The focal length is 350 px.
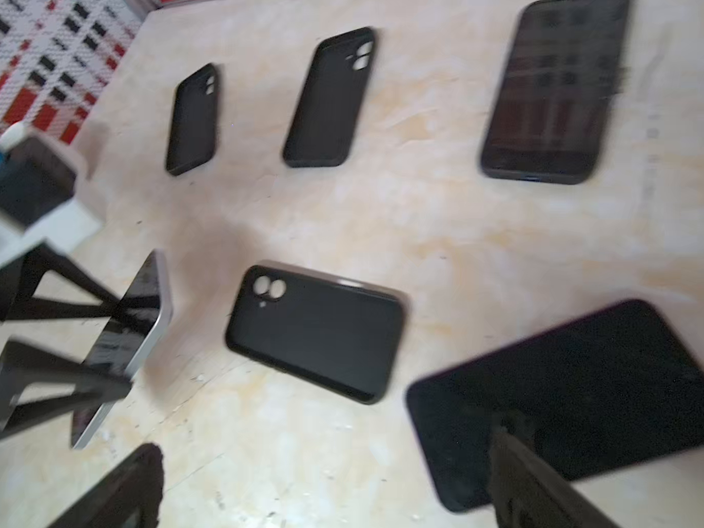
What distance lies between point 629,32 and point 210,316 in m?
0.393

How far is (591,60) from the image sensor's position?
260mm

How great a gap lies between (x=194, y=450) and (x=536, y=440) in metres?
0.248

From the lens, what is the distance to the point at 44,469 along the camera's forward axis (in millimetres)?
322

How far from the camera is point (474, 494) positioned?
0.634 feet

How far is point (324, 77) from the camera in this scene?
37.4 cm

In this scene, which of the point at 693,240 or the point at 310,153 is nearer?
the point at 693,240

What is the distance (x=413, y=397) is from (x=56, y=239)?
220 millimetres

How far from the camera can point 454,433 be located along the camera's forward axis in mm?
208

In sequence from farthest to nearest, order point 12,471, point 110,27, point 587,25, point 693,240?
point 110,27 → point 12,471 → point 587,25 → point 693,240

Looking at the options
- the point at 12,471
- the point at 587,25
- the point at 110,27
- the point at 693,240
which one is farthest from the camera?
the point at 110,27

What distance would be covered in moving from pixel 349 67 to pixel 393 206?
0.170m

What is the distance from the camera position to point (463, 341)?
232mm

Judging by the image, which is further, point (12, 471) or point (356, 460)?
point (12, 471)

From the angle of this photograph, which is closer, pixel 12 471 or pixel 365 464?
pixel 365 464

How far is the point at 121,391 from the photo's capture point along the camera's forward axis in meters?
0.219

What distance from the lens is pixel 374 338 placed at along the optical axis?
0.825 ft

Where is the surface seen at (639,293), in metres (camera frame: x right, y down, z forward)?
(0.162, 0.016, 0.209)

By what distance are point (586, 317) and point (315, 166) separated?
0.240m

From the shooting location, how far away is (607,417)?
0.185 m

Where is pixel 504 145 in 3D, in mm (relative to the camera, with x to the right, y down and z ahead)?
(110, -81, 264)

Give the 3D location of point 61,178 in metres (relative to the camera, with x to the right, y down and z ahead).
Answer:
(-0.142, -0.039, 0.158)

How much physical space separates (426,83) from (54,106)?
0.667 m
